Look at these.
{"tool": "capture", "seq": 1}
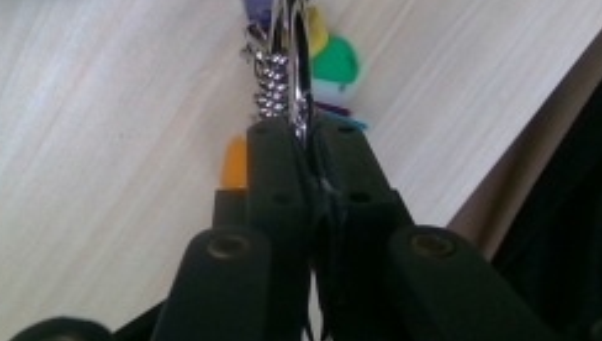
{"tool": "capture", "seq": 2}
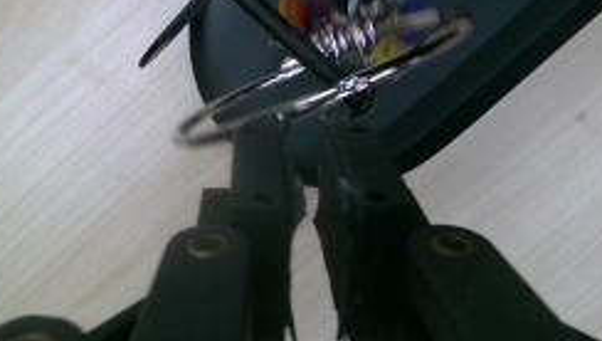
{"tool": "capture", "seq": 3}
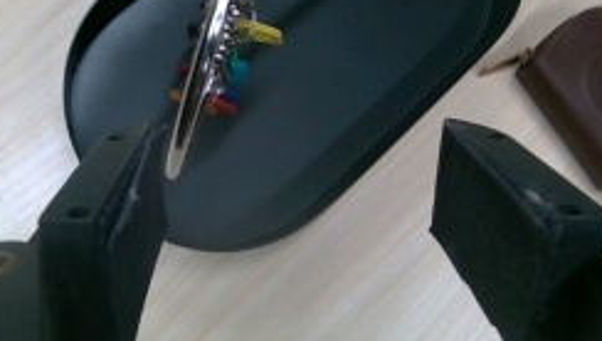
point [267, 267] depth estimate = 285mm
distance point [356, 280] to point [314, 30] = 141mm
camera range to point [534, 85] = 340mm
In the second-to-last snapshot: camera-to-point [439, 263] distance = 71mm
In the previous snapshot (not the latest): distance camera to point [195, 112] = 292mm
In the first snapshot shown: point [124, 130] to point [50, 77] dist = 41mm
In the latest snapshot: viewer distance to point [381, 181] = 312mm
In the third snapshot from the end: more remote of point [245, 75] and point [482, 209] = point [482, 209]
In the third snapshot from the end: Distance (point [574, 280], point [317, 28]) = 226mm
